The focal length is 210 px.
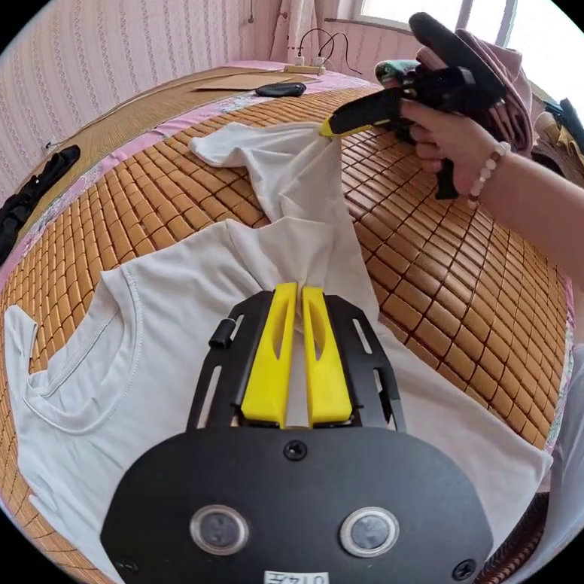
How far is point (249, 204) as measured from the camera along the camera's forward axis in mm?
241

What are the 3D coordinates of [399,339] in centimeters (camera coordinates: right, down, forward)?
(9.8, 4.4, 17.6)

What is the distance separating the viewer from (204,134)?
0.341 m

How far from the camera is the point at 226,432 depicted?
0.169ft

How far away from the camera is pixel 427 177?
29.4 centimetres

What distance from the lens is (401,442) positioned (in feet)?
0.150

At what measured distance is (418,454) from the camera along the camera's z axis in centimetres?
4.2

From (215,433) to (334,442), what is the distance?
3.3 centimetres

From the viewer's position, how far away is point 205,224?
0.739 feet

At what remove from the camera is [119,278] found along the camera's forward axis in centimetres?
18.1

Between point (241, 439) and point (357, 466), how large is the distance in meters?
0.032

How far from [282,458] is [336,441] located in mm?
15

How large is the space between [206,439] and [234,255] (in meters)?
0.170

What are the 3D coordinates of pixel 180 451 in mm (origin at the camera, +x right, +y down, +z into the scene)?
(-31, 44, 45)

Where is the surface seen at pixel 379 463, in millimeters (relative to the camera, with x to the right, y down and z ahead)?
(22, 45, 42)

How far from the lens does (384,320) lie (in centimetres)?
18.5
